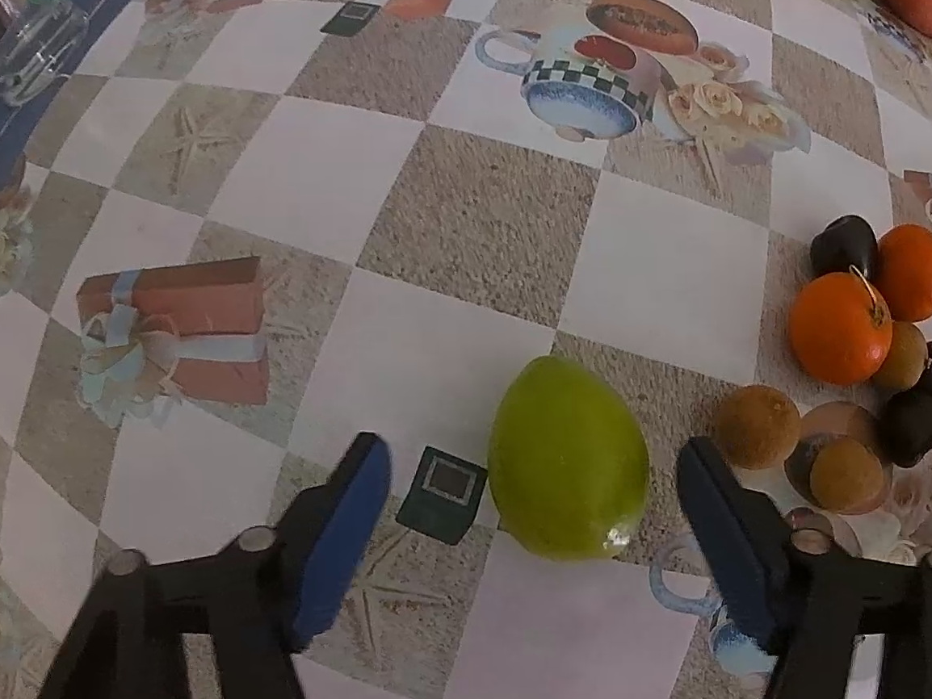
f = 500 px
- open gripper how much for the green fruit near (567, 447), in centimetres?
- 3.8 centimetres wide.
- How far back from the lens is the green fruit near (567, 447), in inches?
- Maybe 4.1 inches.
